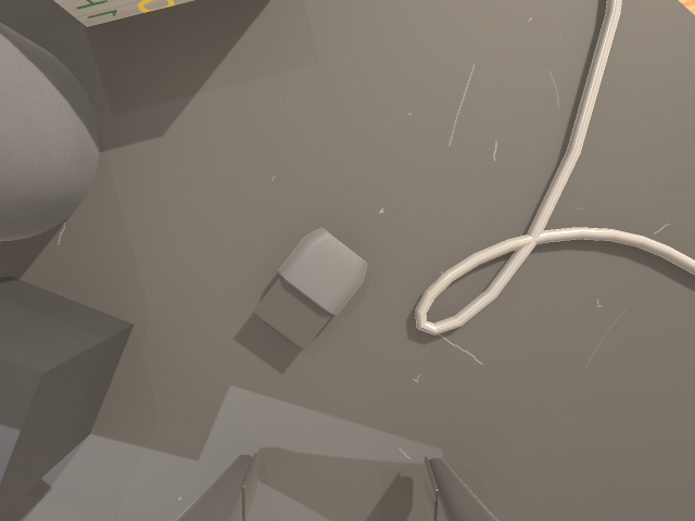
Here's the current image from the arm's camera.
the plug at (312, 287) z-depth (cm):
13.2
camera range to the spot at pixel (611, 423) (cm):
15.5
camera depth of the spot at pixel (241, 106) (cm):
13.6
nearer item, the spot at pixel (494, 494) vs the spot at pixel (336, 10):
spot at pixel (336, 10)
